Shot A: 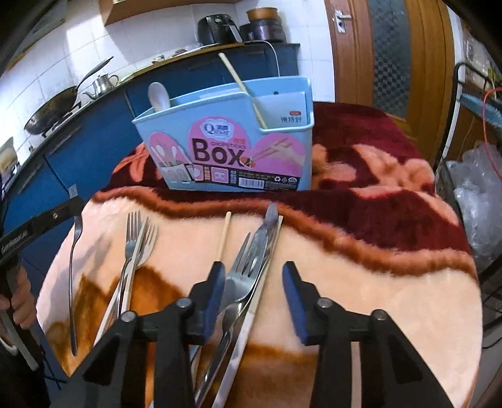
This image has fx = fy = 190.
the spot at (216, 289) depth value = 9.8 cm
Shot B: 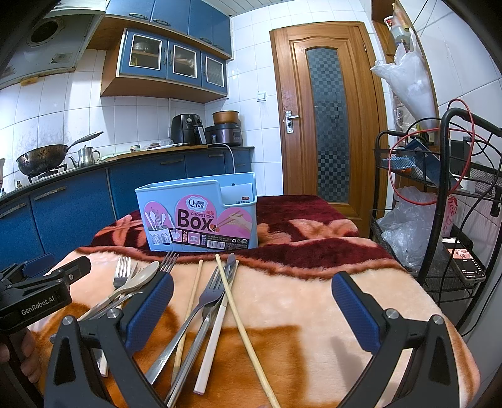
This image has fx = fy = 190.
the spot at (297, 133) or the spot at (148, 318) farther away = the spot at (297, 133)
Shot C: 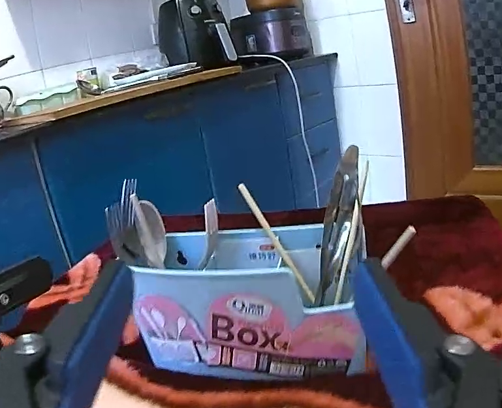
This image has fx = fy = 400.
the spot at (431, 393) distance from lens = 7.0 cm
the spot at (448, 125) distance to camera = 131.2 cm
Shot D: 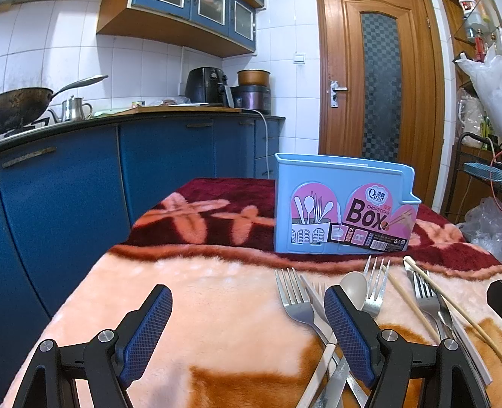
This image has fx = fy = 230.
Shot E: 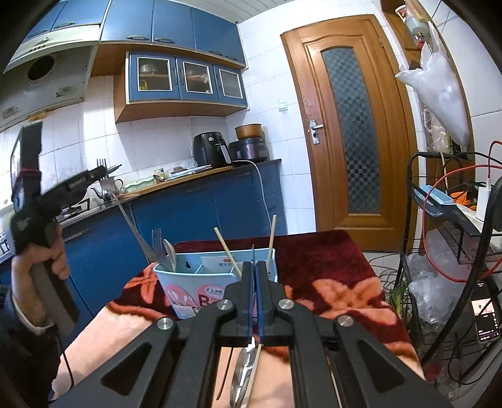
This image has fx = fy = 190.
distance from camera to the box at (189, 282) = 25.6 cm
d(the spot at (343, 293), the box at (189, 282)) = 25.6 cm
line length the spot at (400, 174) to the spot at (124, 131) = 194.2 cm
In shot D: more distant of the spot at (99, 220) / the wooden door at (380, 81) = the wooden door at (380, 81)
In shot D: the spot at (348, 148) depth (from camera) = 138.0 cm
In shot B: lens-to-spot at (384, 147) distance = 110.1 cm
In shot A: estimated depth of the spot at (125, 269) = 15.9 cm
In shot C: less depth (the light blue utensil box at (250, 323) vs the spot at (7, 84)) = the light blue utensil box at (250, 323)
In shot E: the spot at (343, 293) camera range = 29.1 cm
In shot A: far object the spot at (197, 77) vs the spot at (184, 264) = the spot at (197, 77)
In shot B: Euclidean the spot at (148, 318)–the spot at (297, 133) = 149.0 cm
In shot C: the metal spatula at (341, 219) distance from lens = 30.0 cm
